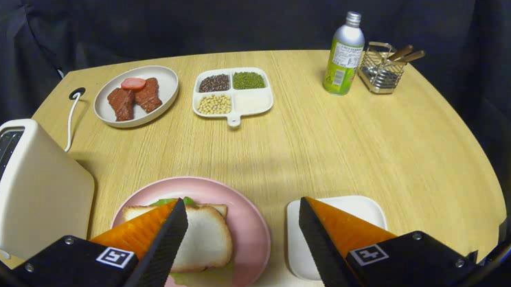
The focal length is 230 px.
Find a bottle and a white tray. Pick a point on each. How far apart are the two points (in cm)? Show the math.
Bottle: at (349, 42), depth ≈ 38.0 cm
White tray: at (251, 100), depth ≈ 45.2 cm
Difference across the image ≈ 22.6 cm
Depth difference = 45.2 - 38.0 = 7.2 cm
Distance = sqrt(difference across the image^2 + depth difference^2) = sqrt(22.6^2 + 7.2^2) = 23.7 cm
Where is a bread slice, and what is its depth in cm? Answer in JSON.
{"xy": [205, 249], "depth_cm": 18.5}
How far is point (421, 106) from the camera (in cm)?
43.9
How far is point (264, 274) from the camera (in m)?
0.203
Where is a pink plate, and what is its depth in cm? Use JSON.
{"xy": [211, 193], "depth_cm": 28.5}
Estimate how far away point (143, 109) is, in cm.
44.2
